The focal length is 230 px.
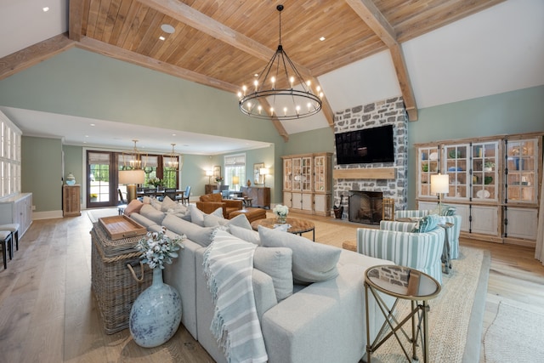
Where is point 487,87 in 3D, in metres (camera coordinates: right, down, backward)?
(4.42, -1.92, -4.62)

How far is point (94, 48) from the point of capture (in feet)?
15.3

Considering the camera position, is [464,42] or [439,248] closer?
[439,248]

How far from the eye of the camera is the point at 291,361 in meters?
1.04

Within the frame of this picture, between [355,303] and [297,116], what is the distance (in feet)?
10.2

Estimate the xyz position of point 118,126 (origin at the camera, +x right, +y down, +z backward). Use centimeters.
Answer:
(-381, -137, -560)

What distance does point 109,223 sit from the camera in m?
2.48

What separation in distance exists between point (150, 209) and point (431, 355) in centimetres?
335

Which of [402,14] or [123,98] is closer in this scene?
[402,14]

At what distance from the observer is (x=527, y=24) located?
12.0 feet

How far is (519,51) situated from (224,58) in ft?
18.8

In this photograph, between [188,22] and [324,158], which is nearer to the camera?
[188,22]

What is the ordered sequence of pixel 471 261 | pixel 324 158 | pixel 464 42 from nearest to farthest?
pixel 471 261
pixel 464 42
pixel 324 158

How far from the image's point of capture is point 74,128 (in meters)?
5.84

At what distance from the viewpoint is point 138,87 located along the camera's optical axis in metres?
5.41

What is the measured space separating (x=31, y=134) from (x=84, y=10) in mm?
4694

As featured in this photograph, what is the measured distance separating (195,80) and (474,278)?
22.8 feet

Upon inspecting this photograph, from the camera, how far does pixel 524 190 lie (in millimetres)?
4188

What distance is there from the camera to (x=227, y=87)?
22.2ft

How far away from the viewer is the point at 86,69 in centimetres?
479

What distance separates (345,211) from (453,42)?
452cm

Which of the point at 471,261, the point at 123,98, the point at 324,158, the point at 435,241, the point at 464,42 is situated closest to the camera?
the point at 435,241

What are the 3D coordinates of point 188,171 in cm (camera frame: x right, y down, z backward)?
(-424, -52, -1141)
